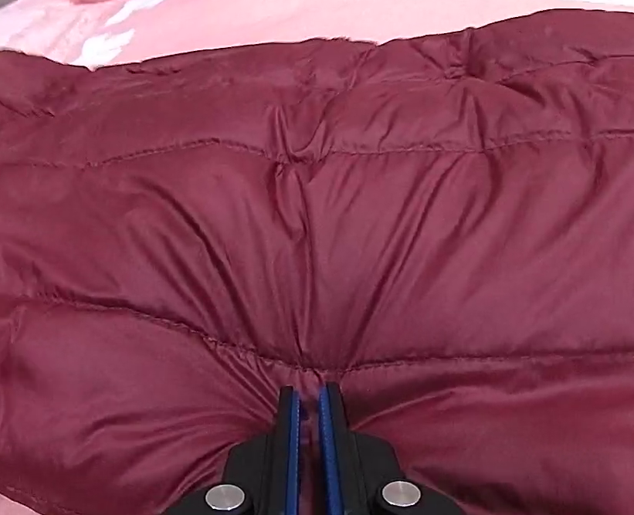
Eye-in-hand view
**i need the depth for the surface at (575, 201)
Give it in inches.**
4.9 in.

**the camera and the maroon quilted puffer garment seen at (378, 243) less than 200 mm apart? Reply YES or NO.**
YES.

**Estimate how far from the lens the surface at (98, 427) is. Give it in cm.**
10.5 cm.

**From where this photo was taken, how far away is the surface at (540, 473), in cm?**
9.0 cm.

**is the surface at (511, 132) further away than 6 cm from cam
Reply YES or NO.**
YES.

